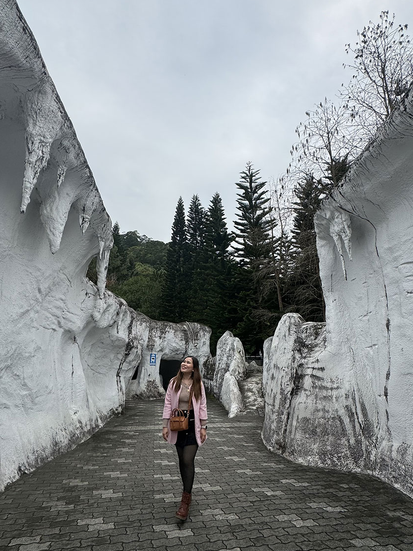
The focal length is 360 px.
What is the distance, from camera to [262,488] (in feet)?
14.6

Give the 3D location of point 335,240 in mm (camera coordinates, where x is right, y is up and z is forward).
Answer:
(1958, 525, 5488)

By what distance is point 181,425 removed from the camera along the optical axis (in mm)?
3549

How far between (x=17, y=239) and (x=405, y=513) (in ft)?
17.8

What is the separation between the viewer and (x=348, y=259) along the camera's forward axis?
579 centimetres

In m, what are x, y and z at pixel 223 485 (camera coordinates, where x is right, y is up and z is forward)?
(0.22, -2.64, 4.54)

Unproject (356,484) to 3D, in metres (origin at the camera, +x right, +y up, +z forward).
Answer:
(1.88, -2.62, 4.50)

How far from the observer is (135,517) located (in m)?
3.51

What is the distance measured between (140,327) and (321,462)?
10.9m

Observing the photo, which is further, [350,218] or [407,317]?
[350,218]

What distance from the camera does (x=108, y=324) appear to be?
9.32 metres

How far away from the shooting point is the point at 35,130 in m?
3.70

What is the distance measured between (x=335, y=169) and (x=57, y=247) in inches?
441

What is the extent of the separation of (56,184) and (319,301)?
46.1 feet

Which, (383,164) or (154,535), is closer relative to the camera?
(154,535)

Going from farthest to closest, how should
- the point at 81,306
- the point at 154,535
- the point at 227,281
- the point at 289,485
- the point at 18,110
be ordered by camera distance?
the point at 227,281 → the point at 81,306 → the point at 289,485 → the point at 18,110 → the point at 154,535

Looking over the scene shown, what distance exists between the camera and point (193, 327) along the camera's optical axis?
60.9 ft

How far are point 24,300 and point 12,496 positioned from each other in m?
2.41

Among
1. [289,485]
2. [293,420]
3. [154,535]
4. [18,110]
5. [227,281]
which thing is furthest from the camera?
[227,281]

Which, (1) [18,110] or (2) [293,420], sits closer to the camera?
(1) [18,110]

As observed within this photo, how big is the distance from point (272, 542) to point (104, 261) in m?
5.68

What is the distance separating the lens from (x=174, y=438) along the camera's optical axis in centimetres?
364

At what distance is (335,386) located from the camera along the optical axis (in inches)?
220
